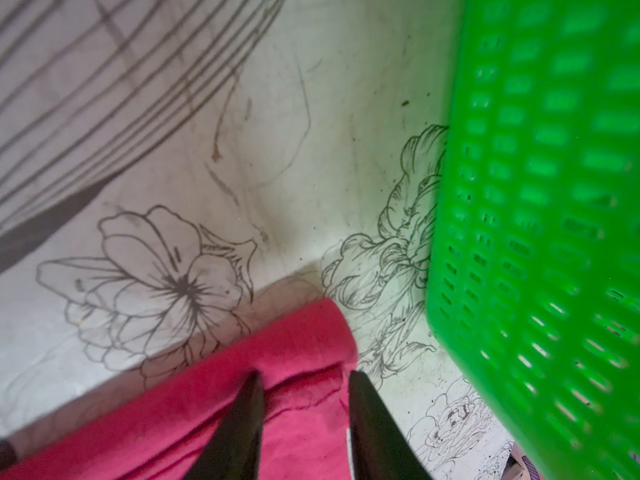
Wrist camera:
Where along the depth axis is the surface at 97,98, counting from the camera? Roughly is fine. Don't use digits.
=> Six centimetres
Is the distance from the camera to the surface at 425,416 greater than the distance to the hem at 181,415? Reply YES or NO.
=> YES
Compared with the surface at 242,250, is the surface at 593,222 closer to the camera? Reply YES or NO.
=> YES
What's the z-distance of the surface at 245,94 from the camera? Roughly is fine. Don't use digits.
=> Seven centimetres
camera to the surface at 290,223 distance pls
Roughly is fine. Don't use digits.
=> Nine centimetres
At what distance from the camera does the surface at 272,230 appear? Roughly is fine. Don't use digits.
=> Nine centimetres
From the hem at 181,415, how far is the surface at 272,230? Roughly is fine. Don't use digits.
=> Six centimetres
